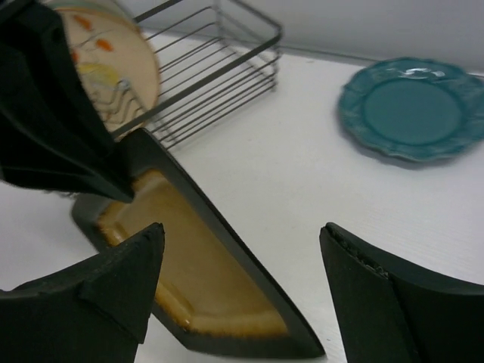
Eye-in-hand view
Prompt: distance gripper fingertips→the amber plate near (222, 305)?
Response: About 5.2 in.

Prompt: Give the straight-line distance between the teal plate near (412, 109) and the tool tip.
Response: About 15.3 in.

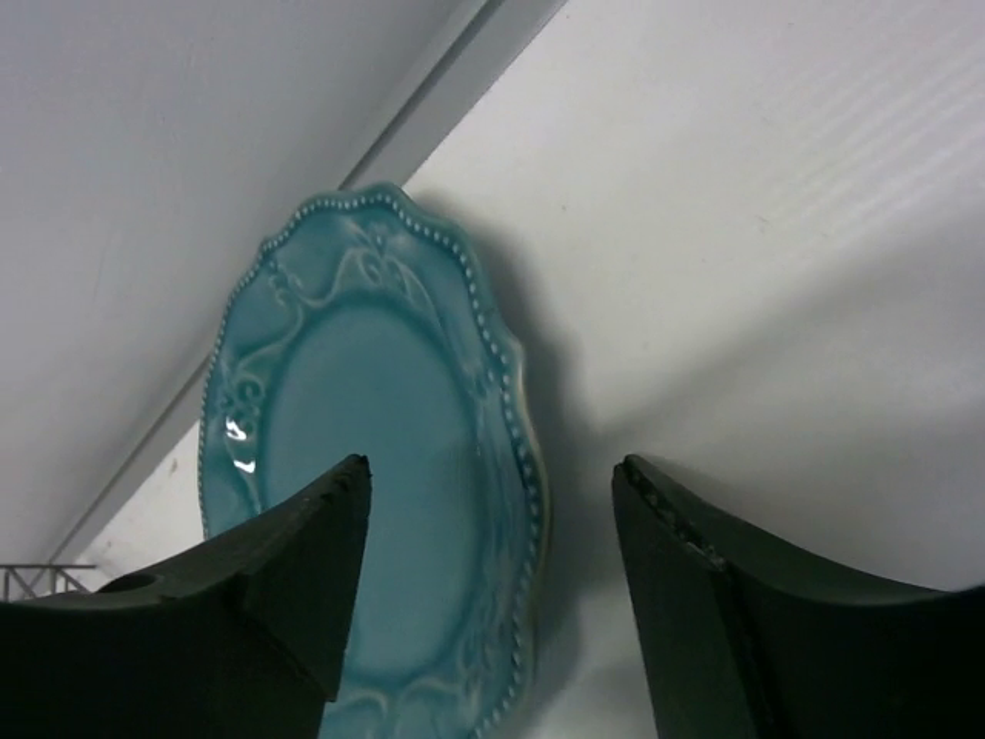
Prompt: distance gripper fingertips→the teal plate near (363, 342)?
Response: About 3.4 in.

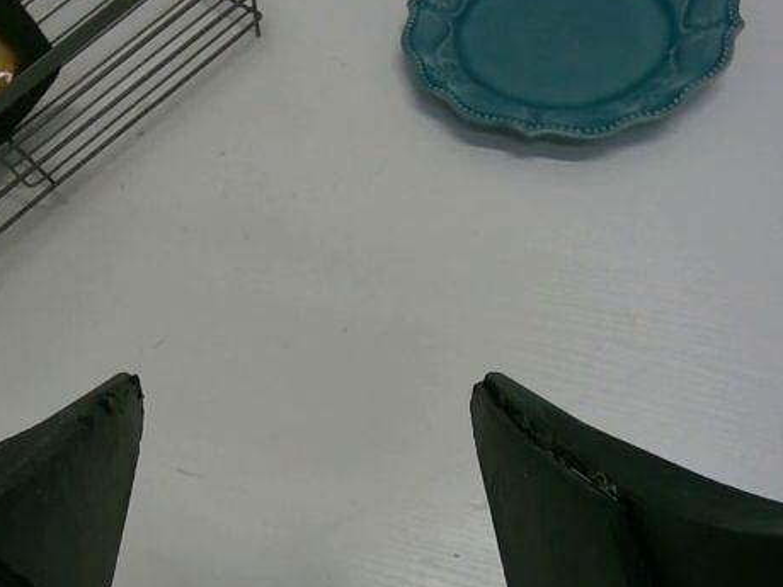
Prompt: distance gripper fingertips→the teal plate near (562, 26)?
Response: About 15.1 in.

